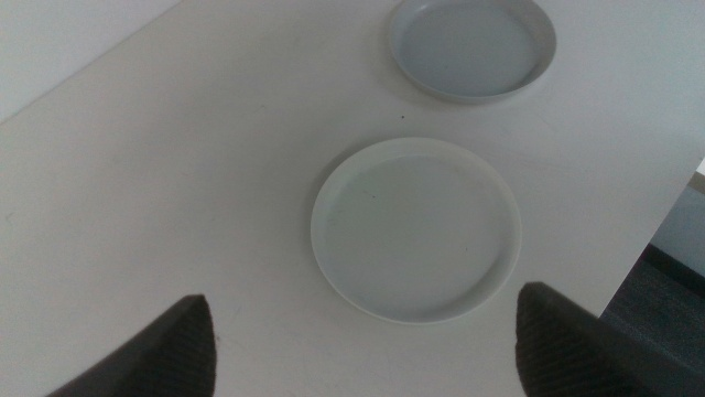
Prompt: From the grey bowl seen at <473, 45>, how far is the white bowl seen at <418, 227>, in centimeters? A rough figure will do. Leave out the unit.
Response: 26

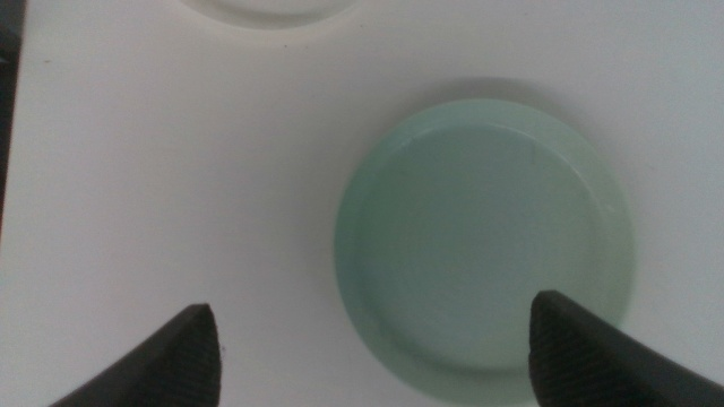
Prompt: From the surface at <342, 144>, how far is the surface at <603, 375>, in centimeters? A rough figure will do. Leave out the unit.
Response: 27

